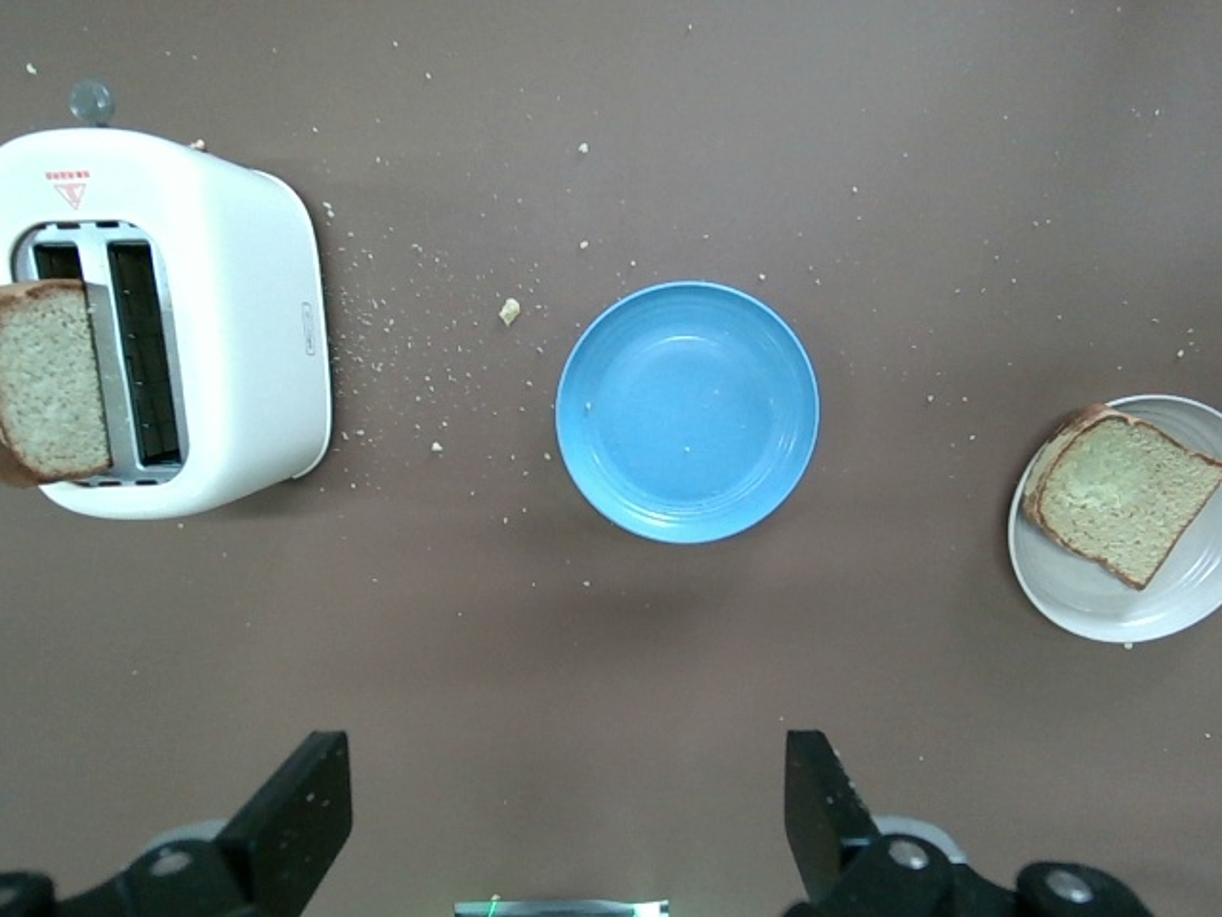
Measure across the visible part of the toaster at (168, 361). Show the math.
Real size ≈ 21.3 cm
Edge pixels: (147, 136), (183, 515)
Size in pixels = √((183 - 147)² + (515 - 136)²) = 381 px
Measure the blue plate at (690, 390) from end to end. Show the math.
Real size ≈ 19.7 cm
Edge pixels: (556, 411), (818, 411)
Size in pixels = 818 - 556 = 262 px
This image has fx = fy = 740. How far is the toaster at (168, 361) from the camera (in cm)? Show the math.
Depth = focal length × real size / size in pixels = 740 × 21.3 / 381 = 41.4 cm
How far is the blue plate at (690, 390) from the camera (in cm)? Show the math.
Depth = focal length × real size / size in pixels = 740 × 19.7 / 262 = 55.6 cm
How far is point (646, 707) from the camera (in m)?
0.628
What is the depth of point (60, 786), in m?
0.656
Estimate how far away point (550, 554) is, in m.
0.605
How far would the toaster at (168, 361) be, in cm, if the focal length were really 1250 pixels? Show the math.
Depth = focal length × real size / size in pixels = 1250 × 21.3 / 381 = 69.9 cm
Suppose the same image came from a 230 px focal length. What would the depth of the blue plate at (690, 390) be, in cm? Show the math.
Depth = focal length × real size / size in pixels = 230 × 19.7 / 262 = 17.3 cm
